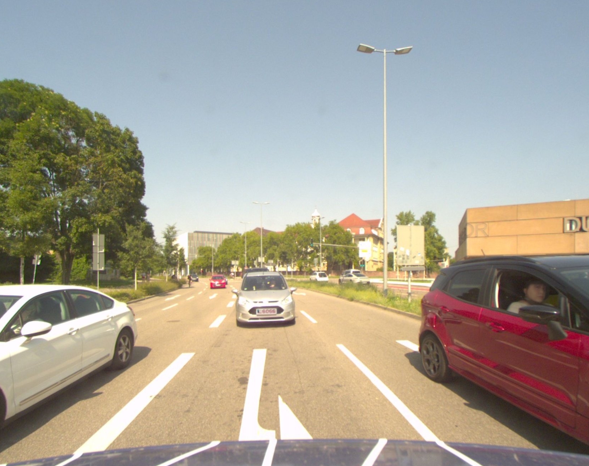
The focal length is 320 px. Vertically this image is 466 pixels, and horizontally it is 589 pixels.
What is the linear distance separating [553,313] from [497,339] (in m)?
1.43

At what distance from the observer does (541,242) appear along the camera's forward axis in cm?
3100

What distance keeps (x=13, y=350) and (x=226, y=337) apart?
575 cm

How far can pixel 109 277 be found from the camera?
145 feet

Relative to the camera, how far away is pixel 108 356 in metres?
4.49

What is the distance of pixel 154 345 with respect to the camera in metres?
7.26

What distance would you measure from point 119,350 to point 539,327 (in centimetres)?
569

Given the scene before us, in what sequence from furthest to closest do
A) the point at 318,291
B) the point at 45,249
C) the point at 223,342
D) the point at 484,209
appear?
the point at 484,209 → the point at 318,291 → the point at 45,249 → the point at 223,342

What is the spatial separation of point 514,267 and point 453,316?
36.8 m

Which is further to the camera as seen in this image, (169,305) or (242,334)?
(169,305)

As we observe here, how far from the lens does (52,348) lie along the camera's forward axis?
11.2ft

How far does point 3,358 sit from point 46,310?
74 cm

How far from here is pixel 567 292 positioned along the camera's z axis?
10.0ft

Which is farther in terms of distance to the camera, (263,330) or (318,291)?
(318,291)

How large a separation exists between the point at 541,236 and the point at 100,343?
120 ft

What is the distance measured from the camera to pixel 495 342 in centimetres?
308

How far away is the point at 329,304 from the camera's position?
51.9 ft

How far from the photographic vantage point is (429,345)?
427 cm

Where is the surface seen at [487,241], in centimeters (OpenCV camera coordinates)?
(1834, 103, 3261)

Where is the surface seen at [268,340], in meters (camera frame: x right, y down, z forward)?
(-0.66, 2.63, 7.59)

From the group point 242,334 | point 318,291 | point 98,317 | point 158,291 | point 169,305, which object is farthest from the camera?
point 158,291

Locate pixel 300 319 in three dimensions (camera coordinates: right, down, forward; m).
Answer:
(0.18, 3.00, 10.95)

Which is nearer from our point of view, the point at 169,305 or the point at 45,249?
the point at 45,249
